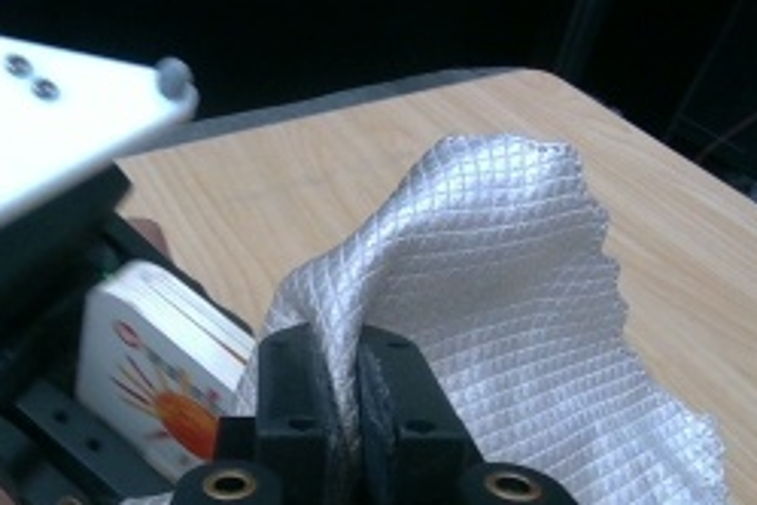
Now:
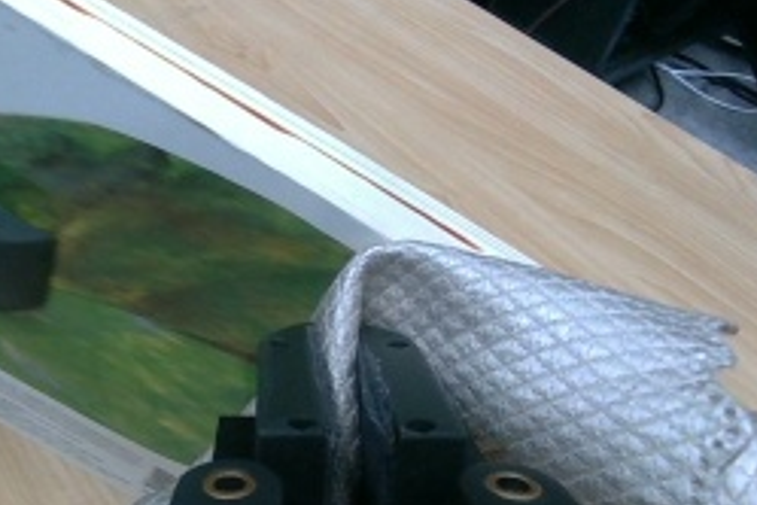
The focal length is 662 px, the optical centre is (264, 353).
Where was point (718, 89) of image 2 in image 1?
out of view
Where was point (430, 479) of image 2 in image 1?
on the gripper
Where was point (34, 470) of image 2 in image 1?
out of view
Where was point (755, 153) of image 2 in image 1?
out of view
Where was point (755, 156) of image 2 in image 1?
out of view
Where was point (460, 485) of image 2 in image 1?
on the gripper
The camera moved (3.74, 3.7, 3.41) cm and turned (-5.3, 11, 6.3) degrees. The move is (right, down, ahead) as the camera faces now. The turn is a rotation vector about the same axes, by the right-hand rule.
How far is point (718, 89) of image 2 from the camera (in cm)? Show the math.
Same point in image 1: out of view, so can't triangulate
Estimated depth ≈ 165.5 cm
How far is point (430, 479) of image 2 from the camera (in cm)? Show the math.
Same point in image 1: it moves with the camera, so can't triangulate
Estimated depth ≈ 7.6 cm
